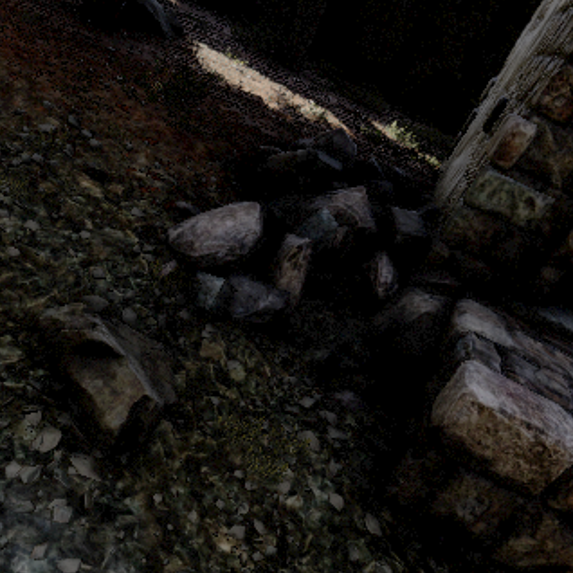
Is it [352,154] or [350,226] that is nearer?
[350,226]

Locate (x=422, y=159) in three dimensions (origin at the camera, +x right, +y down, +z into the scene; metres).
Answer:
(2.26, -2.12, 11.61)

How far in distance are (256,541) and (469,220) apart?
3.78 meters

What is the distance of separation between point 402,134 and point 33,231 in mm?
10241

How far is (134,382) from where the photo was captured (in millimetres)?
3956

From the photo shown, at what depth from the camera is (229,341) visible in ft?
17.3

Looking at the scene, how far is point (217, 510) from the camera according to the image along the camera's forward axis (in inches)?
155

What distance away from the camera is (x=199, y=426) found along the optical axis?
14.5 ft

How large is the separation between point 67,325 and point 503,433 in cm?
325

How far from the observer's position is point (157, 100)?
774cm

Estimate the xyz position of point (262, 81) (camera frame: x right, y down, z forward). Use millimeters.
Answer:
(-573, -3546, 11369)

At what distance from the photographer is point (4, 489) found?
3.31 meters

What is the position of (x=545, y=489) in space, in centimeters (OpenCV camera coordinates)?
(180, 147, 433)

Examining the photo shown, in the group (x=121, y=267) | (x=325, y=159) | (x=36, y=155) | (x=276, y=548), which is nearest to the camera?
(x=276, y=548)

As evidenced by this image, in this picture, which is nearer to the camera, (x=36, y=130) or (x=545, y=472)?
(x=545, y=472)

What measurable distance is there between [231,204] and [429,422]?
9.89 ft

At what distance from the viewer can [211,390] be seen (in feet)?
15.6

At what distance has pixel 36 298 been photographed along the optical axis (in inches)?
182

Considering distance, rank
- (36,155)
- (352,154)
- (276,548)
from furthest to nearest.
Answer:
(352,154)
(36,155)
(276,548)

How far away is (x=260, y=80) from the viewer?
37.6ft

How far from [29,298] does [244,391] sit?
198 centimetres

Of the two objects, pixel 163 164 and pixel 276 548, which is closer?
pixel 276 548

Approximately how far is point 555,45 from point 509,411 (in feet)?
13.0
